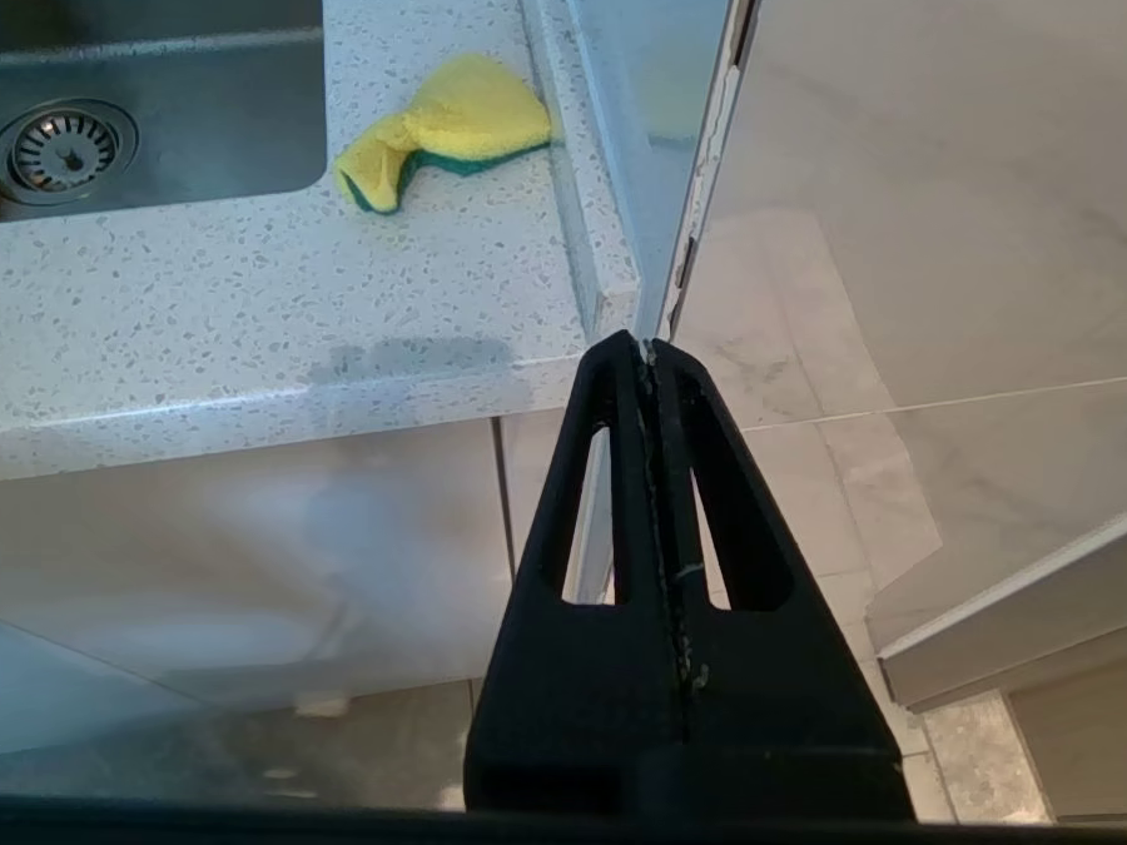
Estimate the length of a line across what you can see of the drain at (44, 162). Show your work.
Real size: about 11.5 cm
Edges: (1, 193), (119, 108)
Size in pixels = sqrt((119 - 1)^2 + (193 - 108)^2) = 145 px
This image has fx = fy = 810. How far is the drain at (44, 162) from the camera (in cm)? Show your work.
Distance from the camera = focal length * real size / size in pixels = 810 * 11.5 / 145 = 64.2 cm
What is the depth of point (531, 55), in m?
0.40
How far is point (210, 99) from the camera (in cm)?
68.0
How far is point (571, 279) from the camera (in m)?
0.34
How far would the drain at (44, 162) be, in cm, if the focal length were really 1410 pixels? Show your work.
Distance from the camera = focal length * real size / size in pixels = 1410 * 11.5 / 145 = 111.8 cm
